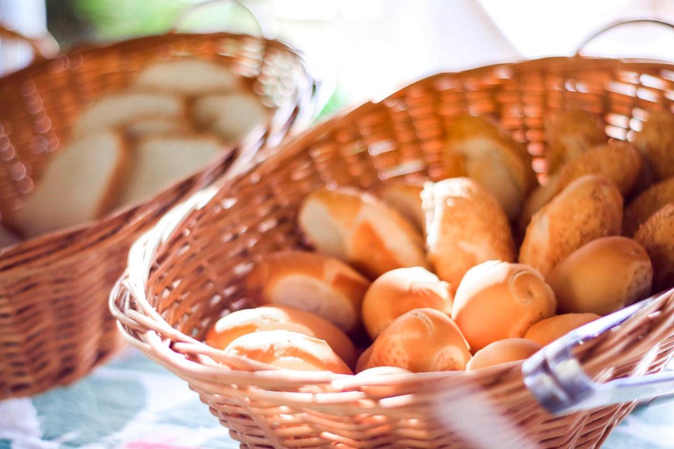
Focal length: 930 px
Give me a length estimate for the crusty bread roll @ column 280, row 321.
about 3.5 inches
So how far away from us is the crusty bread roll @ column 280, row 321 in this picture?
about 23.8 inches
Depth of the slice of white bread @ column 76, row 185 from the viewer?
about 32.8 inches
